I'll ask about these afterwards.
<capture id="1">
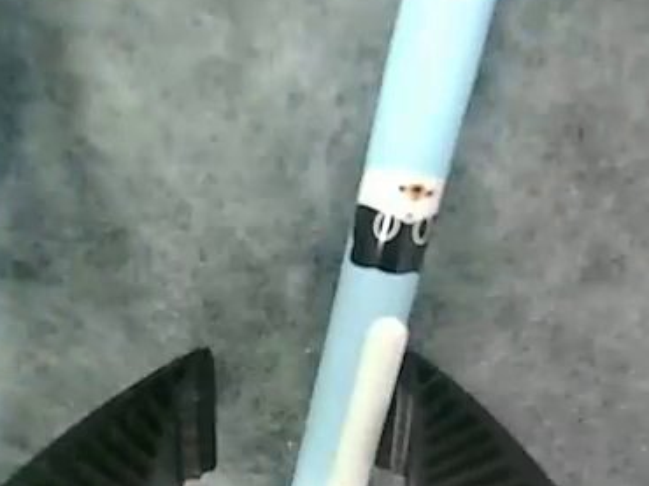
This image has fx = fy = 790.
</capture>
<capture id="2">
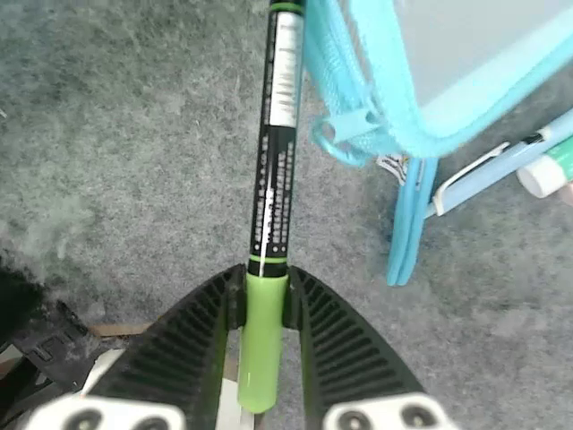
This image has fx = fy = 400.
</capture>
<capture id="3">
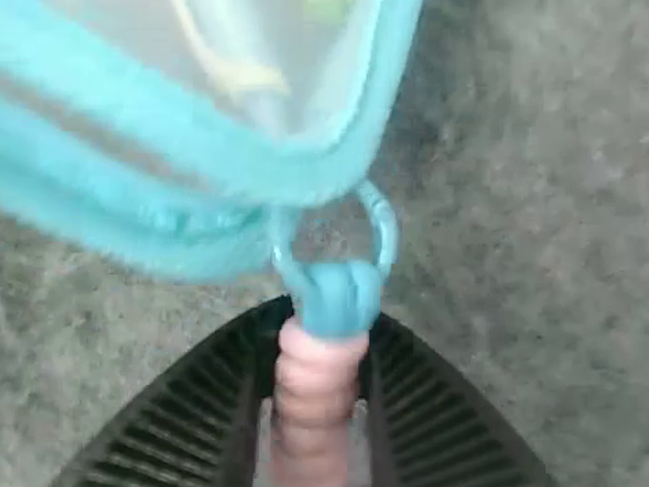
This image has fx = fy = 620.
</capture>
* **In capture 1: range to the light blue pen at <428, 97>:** 10.0 centimeters
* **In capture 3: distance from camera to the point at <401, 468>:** 8.9 centimeters
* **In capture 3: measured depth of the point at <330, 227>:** 18.8 centimeters
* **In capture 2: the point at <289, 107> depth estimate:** 12.4 centimeters
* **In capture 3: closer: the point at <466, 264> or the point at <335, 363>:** the point at <335, 363>
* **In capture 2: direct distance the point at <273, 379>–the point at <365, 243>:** 10.4 centimeters
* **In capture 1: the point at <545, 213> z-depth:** 11.3 centimeters
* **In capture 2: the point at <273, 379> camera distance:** 13.6 centimeters
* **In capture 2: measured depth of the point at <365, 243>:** 22.1 centimeters
